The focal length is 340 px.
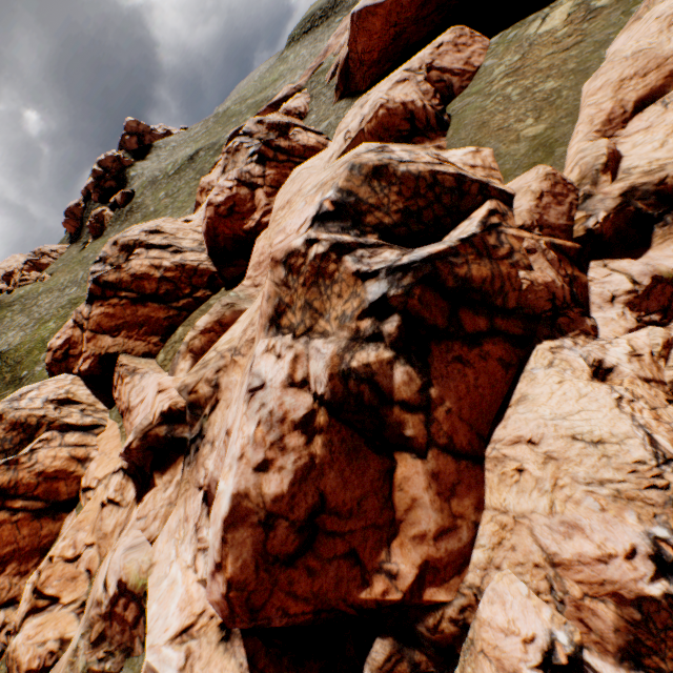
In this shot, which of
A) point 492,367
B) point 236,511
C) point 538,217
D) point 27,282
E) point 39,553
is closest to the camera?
point 236,511

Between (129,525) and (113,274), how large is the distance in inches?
809

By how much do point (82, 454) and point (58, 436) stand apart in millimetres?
2141

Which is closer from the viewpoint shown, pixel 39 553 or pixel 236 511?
pixel 236 511

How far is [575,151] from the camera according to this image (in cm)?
1207

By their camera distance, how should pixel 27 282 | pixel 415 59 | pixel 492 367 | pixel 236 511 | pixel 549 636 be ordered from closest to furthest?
pixel 549 636 < pixel 236 511 < pixel 492 367 < pixel 415 59 < pixel 27 282

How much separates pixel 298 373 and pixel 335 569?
4.70 meters

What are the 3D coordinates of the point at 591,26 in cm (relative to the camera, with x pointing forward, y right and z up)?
(1861, 1410, 1713)

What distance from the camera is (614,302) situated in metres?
9.34

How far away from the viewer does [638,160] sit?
10680 millimetres

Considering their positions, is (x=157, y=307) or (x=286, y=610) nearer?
(x=286, y=610)

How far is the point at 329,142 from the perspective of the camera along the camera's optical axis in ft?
99.4

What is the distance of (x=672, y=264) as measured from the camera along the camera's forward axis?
9.10 m

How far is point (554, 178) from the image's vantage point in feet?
36.5

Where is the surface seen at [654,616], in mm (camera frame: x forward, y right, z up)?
(4922, 4653, -4099)

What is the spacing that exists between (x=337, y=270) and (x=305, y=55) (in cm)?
6586

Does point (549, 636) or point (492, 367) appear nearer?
point (549, 636)

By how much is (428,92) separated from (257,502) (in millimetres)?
25229

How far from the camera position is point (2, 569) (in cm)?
1838

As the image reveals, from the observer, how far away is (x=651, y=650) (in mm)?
4941

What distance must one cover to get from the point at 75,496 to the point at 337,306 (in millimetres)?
22565

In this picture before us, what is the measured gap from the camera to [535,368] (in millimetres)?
8250

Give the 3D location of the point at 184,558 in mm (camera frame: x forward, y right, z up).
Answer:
(11938, -5391, -7890)
